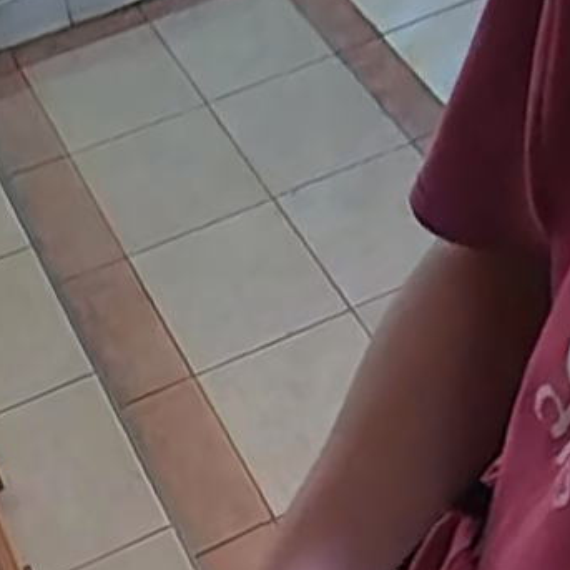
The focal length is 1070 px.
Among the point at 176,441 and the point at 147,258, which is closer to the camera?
the point at 176,441

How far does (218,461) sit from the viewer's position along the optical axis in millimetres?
1612

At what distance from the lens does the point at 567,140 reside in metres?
0.374

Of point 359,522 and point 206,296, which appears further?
point 206,296

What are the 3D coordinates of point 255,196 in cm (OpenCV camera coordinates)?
(-5.7, -16.2, 202.3)

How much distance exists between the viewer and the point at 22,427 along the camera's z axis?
1.552 m

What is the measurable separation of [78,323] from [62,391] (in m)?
0.197

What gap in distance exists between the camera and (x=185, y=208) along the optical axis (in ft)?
6.560

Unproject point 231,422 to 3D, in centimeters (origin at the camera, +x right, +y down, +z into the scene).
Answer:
(-8.4, 21.8, 167.9)

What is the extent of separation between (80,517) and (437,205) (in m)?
1.114

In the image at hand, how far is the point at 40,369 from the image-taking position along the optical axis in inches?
65.62

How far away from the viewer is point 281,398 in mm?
1710

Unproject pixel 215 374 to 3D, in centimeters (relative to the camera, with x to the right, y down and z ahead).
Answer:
(-11.5, 14.7, 175.2)

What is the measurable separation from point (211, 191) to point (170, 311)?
0.288 m

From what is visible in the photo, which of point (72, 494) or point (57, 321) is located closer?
point (72, 494)

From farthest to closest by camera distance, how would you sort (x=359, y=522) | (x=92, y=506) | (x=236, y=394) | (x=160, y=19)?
(x=160, y=19), (x=236, y=394), (x=92, y=506), (x=359, y=522)

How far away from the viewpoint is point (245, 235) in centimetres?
196.4

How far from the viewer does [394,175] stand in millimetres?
2057

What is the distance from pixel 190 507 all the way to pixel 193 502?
0.010 meters

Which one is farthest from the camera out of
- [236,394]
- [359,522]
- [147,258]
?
[147,258]

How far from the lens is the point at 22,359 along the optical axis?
5.480 feet

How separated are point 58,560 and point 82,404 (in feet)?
0.936

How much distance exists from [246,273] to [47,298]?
35.3 cm
